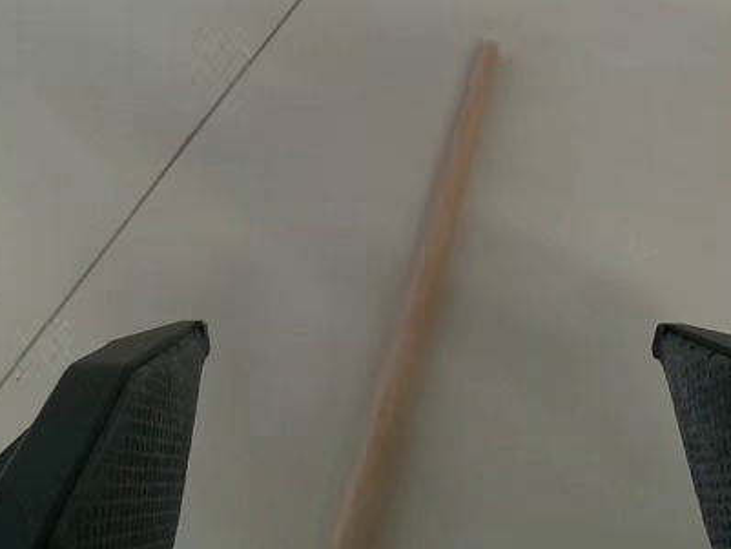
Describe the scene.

A slender, tapered brown stick that looks like a wooden chopstick lies on a plain, pale grey surface. A thin dark line crosses the upper left of the surface, with faint patterned marks near it. Two black, textured gripper fingers show at the lower left and right edges.

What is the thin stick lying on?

A pale grey surface

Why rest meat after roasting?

Resting lets the juices settle so the meat loses less of them when it is cut.

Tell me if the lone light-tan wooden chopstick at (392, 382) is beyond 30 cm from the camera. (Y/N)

N.

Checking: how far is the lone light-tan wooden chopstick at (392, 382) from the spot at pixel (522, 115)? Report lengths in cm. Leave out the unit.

6.1

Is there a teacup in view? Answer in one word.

No

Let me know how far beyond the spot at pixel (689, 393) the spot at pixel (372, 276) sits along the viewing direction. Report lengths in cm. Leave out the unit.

5.0

